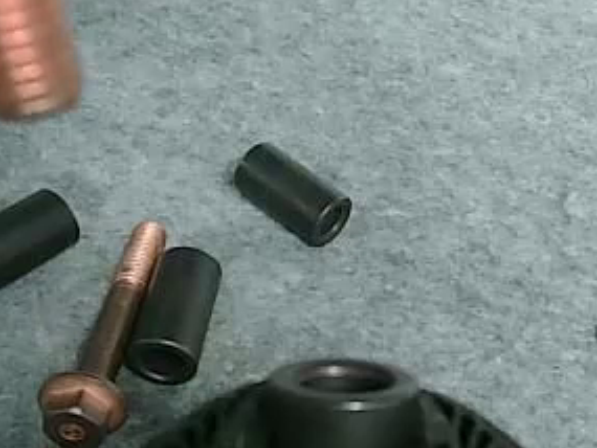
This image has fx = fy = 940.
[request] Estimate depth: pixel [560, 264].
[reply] 29.7cm.
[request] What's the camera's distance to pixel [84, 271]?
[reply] 26.9cm.
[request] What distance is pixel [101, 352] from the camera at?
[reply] 23.6cm.
